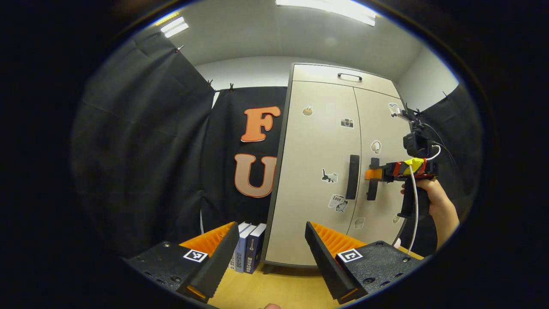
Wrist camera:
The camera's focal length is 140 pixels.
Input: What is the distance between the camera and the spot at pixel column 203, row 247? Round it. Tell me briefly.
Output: About 0.08 meters from the camera.
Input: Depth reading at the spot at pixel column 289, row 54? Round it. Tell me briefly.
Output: About 1.46 meters from the camera.
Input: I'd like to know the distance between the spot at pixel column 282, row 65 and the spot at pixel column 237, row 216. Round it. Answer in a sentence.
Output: That's roughly 1.90 meters.
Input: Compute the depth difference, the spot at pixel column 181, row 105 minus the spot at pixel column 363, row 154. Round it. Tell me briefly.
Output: by 0.26 meters
